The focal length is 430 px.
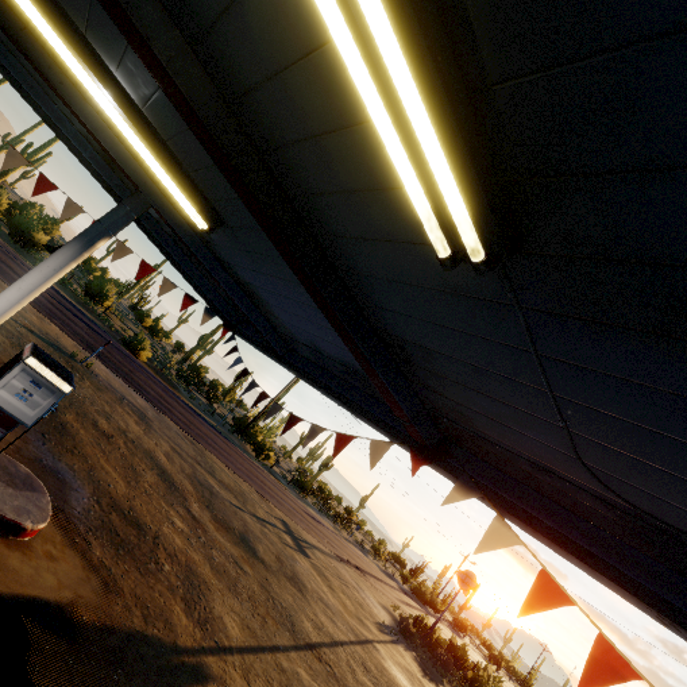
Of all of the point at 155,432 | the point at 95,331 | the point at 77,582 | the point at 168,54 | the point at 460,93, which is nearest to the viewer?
the point at 460,93

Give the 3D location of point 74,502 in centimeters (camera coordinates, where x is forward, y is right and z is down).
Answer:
(723, -453, 267)

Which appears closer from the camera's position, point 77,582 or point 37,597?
point 37,597

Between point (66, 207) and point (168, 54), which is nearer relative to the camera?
point (168, 54)

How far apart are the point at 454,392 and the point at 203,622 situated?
6855 mm

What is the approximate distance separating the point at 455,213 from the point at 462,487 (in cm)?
314

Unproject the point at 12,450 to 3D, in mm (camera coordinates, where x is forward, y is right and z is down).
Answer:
(6931, -5405, 1729)

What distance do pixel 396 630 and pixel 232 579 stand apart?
15.1 meters

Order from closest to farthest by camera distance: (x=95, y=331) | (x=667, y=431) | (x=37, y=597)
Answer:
(x=667, y=431), (x=37, y=597), (x=95, y=331)

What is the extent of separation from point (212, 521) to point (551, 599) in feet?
35.7

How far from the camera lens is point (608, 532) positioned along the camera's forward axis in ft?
10.8

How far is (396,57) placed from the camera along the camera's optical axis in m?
1.23

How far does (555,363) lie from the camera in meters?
2.18

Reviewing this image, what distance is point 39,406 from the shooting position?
5384mm

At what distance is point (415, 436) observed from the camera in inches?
181

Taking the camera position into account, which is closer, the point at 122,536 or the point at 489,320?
the point at 489,320

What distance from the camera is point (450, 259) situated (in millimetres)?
1791

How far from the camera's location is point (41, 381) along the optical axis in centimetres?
534

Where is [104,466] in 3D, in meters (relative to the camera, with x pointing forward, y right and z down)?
(9.12, -5.09, 2.60)

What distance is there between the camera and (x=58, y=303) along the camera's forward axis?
18.4 metres

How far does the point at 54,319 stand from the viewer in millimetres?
14983

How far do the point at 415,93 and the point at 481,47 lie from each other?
219mm

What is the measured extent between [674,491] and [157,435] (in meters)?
14.3
